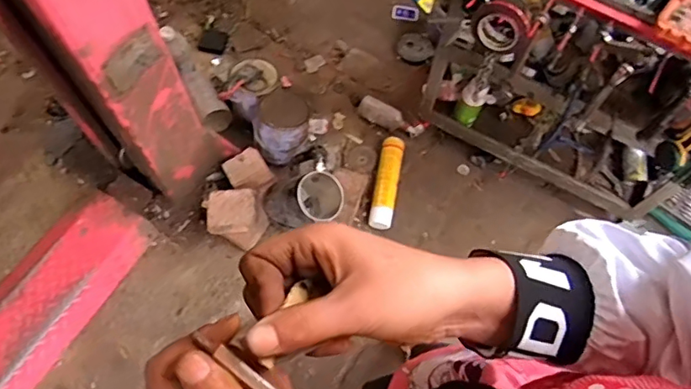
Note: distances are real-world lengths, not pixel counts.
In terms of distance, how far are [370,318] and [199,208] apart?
1.39m

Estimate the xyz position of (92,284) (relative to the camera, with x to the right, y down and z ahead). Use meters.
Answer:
(-0.686, 0.244, 1.469)

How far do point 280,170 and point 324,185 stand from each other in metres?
0.22

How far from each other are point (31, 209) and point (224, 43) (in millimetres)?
796

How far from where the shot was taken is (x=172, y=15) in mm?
1885

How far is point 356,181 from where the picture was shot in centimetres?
161.6

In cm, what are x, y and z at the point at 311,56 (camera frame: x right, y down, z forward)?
(-11.4, -46.9, 183.3)

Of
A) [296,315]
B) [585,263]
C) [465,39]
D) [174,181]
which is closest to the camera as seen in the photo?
[296,315]

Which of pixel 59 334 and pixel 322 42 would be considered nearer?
pixel 59 334

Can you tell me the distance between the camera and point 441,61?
1.40 metres

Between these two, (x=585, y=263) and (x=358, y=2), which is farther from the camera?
(x=358, y=2)

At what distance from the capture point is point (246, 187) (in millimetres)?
1528

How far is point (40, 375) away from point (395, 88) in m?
1.31

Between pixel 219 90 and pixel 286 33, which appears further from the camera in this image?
pixel 286 33

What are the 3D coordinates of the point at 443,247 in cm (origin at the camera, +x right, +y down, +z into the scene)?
(29.9, 16.1, 162.7)

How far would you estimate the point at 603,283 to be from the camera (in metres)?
0.33

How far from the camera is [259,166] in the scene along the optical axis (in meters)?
1.55

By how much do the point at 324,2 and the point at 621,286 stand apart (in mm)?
1776

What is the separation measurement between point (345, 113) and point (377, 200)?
318 millimetres

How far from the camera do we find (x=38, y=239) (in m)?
1.59

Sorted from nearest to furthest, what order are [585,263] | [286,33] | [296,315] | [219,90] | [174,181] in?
[296,315] → [585,263] → [174,181] → [219,90] → [286,33]

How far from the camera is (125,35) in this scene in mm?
1007

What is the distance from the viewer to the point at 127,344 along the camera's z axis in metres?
1.45
